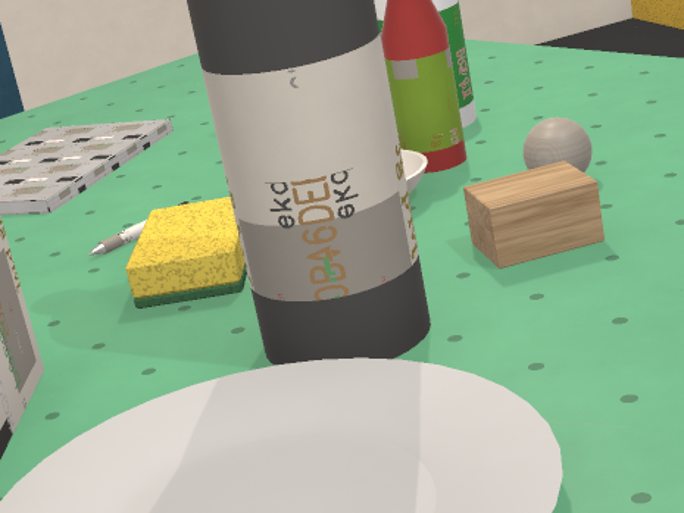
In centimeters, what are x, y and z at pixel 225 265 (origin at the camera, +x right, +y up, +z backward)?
(-6.7, -0.5, -81.2)

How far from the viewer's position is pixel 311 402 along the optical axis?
64.7cm

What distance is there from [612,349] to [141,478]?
227mm

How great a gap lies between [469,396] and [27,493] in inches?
7.76

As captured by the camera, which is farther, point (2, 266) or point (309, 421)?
point (2, 266)

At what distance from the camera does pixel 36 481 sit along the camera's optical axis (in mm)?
614

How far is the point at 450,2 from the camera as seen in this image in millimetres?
1019

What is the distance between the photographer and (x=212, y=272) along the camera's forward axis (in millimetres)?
814

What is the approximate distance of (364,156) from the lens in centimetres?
66.3

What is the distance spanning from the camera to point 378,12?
102.0cm

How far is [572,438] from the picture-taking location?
594mm

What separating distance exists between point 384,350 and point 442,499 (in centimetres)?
14.6

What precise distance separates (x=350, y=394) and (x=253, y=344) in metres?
0.114

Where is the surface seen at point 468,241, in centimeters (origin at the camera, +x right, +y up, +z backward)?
(7.4, 0.9, -82.8)

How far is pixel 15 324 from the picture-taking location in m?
0.727
